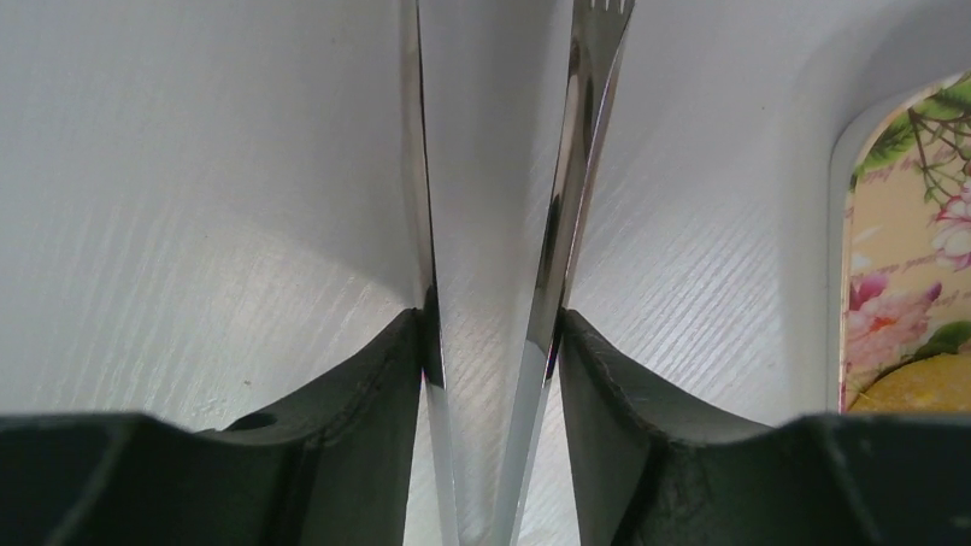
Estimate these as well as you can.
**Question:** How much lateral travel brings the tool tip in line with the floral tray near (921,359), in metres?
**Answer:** 0.154 metres right to line up with the floral tray near (921,359).

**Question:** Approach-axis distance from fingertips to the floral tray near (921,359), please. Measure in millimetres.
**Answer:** Roughly 7 millimetres.

